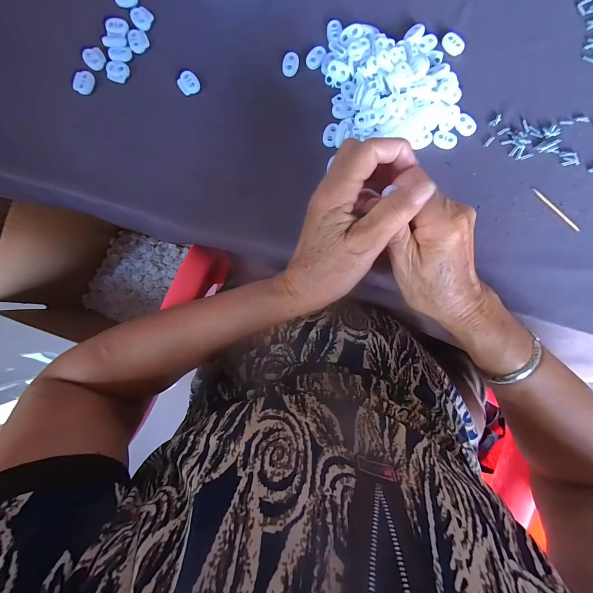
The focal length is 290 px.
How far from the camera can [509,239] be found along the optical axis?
287 millimetres

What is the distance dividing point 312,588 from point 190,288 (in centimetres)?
26.9

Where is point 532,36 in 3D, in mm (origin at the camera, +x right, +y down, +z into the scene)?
(237, -262, 294)

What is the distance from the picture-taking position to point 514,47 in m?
0.293

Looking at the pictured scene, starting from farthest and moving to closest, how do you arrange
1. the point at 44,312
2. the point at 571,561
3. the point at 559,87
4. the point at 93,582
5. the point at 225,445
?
the point at 44,312 → the point at 559,87 → the point at 571,561 → the point at 225,445 → the point at 93,582

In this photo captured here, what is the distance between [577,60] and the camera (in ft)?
0.958

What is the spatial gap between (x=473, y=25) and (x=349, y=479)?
425 mm

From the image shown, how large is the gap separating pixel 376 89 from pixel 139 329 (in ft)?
1.013

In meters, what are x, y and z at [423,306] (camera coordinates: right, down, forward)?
(0.100, 0.008, 0.231)

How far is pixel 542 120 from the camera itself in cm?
29.0

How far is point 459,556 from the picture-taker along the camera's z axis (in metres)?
0.153

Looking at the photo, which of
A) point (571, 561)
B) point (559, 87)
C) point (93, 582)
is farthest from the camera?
point (559, 87)

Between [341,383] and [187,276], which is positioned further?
[187,276]

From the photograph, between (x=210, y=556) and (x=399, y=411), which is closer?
(x=210, y=556)

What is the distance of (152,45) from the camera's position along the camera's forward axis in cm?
30.2

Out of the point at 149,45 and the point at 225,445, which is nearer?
the point at 225,445

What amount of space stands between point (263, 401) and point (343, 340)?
0.102m

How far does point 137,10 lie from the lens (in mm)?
297

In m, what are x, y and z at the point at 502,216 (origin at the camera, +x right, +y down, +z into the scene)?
(0.201, -0.078, 0.286)

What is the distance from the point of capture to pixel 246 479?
6.32 inches

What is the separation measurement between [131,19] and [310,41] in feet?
0.617

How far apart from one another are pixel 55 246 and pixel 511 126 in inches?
33.31

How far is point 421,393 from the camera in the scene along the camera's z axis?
10.48 inches
